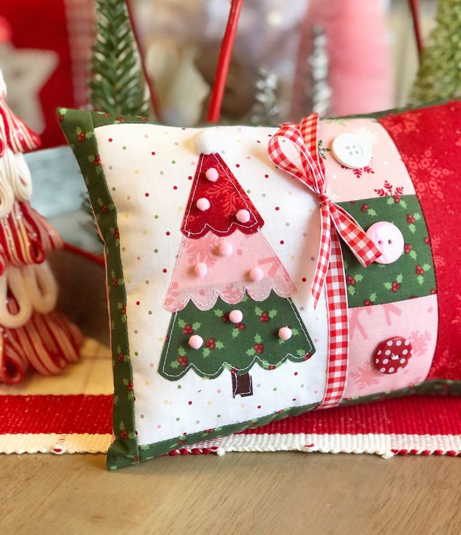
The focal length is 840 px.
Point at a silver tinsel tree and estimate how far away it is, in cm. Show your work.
Pixel: (318, 76)
Opposite edges: (318, 26), (320, 116)
Size in the image = sqrt((320 - 318)^2 + (116 - 26)^2) = 90 px
Real size ≈ 6.2 cm
Depth = focal length * real size / size in the image = 840 * 6.2 / 90 = 57.9 cm
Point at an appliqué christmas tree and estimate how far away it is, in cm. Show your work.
Pixel: (228, 289)
Opposite edges: (205, 144), (241, 394)
Size in the image = sqrt((241 - 205)^2 + (394 - 144)^2) = 253 px
Real size ≈ 11.7 cm
Depth = focal length * real size / size in the image = 840 * 11.7 / 253 = 38.8 cm
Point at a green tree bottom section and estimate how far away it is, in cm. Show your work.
Pixel: (233, 338)
Opposite edges: (163, 349), (305, 328)
Size in the image = sqrt((305 - 163)^2 + (349 - 328)^2) = 144 px
Real size ≈ 6.7 cm
Depth = focal length * real size / size in the image = 840 * 6.7 / 144 = 39.1 cm
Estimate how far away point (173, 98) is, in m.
0.608
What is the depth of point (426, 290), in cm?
41.0
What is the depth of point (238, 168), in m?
0.398
